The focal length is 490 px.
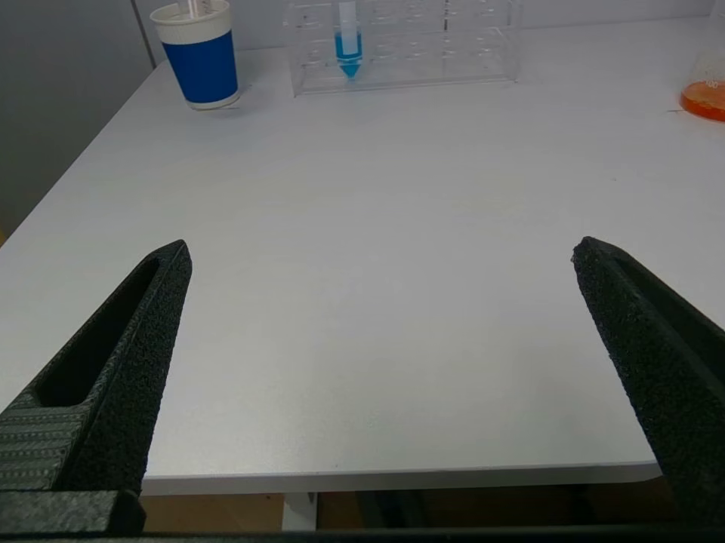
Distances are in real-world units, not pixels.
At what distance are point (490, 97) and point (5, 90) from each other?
748 mm

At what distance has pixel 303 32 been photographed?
568 millimetres

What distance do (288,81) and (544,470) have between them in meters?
0.496

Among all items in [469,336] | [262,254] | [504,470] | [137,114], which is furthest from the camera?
[137,114]

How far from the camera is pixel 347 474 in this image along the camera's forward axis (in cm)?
21.5

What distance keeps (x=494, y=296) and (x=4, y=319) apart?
30.6 centimetres

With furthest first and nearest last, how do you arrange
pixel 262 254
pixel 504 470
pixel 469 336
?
pixel 262 254
pixel 469 336
pixel 504 470

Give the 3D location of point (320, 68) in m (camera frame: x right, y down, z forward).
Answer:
(-0.048, -0.229, 0.545)

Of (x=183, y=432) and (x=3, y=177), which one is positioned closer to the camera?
(x=183, y=432)

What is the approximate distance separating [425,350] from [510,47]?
1.422 ft

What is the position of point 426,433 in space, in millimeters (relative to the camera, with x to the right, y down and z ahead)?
(29, 75, 226)

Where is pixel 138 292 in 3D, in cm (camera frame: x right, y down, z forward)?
(-4.6, 0.4, 9.9)

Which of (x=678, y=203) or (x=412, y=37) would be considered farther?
(x=412, y=37)

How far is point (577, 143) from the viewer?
16.17 inches

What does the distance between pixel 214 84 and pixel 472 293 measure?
36.8cm

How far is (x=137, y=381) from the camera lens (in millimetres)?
87

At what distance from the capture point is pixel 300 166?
0.412 m

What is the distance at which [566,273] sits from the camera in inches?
11.68

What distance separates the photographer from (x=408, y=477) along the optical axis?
0.706 ft

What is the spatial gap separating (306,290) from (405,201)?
0.364ft

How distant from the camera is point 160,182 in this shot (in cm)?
40.9

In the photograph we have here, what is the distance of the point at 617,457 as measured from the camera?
21.2 cm
